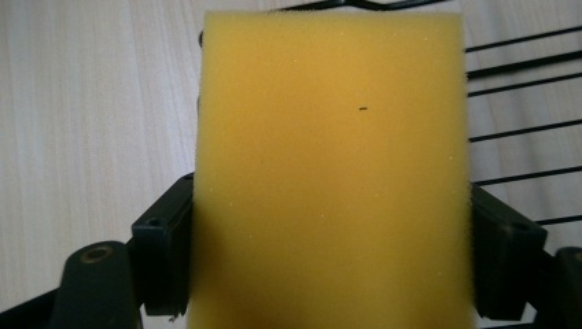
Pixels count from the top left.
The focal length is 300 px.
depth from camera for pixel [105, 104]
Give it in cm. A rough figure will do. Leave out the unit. 17
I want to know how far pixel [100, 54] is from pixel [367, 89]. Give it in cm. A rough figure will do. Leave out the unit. 18
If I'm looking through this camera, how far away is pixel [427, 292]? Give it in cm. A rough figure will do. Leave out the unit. 7
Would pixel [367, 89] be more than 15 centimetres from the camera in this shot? nope
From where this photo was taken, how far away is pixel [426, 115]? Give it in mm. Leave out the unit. 70
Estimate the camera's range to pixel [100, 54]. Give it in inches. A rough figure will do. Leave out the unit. 7
